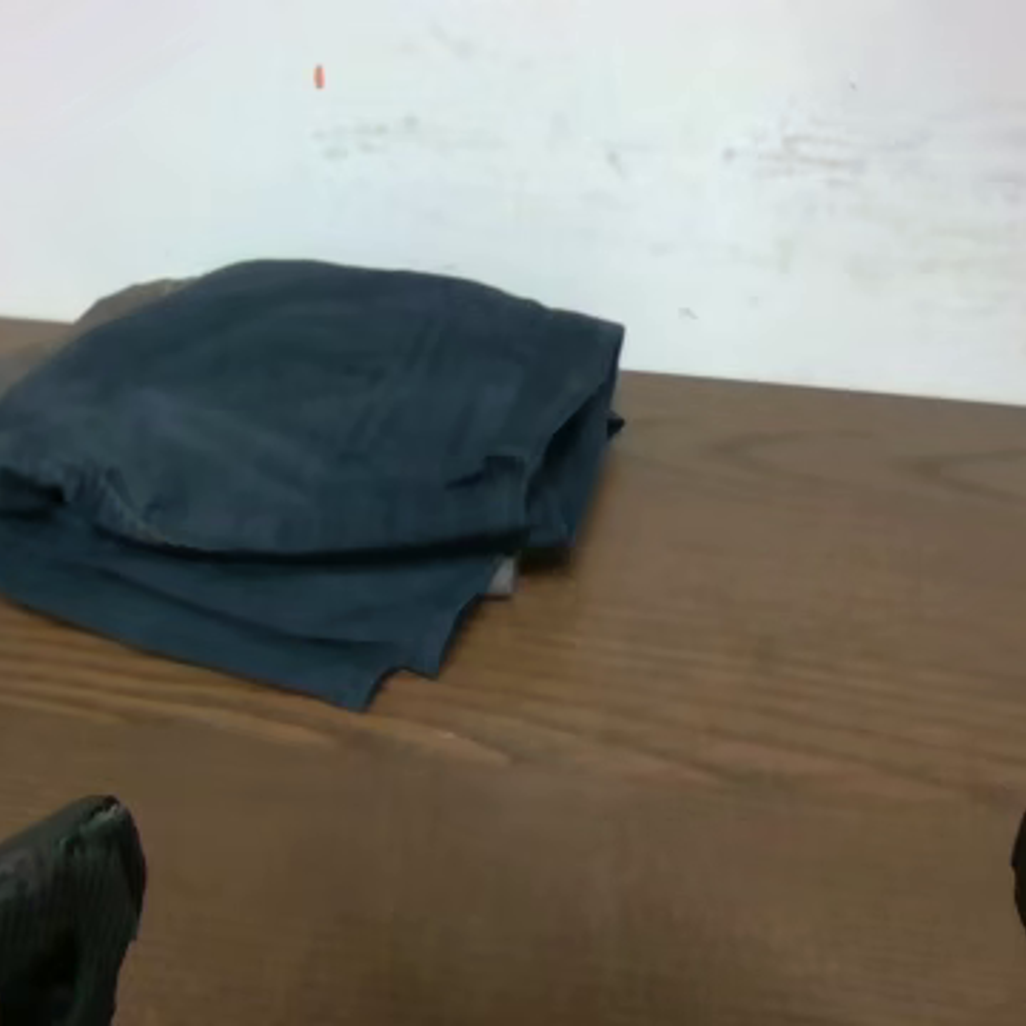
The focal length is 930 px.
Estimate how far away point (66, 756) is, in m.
0.305
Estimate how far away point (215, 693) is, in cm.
33.3
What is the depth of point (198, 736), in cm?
31.5
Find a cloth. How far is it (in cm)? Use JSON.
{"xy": [263, 474], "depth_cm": 36.7}
